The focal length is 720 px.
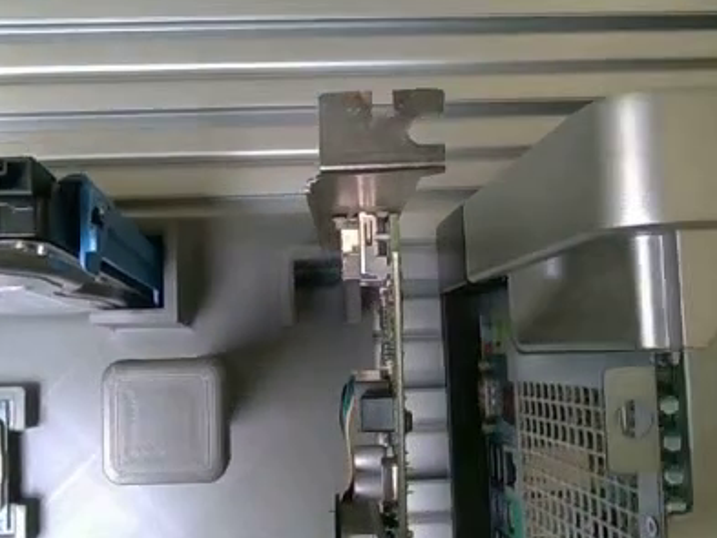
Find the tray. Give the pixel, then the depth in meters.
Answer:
(261, 475), 0.298 meters

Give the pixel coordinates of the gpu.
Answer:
(382,400)

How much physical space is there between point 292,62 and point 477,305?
136 mm

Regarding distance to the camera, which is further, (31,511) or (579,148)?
(31,511)

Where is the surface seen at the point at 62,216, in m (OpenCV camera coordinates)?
(-0.069, -0.012, 0.165)

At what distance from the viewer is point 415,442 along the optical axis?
1.027 ft

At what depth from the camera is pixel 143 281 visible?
0.247 meters

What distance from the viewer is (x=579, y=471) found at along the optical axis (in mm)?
208

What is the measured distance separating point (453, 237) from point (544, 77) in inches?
3.97

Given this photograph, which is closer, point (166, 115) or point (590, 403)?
point (590, 403)

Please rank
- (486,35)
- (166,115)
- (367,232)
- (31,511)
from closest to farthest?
1. (367,232)
2. (31,511)
3. (166,115)
4. (486,35)

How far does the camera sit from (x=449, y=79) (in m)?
0.337

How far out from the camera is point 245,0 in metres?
0.330

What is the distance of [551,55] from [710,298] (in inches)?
8.41

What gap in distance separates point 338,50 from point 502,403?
17.4cm

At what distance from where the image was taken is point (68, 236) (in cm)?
16.8

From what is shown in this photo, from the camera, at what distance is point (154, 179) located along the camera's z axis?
0.315 m

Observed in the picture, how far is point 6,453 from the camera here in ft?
0.897

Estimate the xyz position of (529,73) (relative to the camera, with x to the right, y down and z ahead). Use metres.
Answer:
(0.078, -0.089, 0.342)
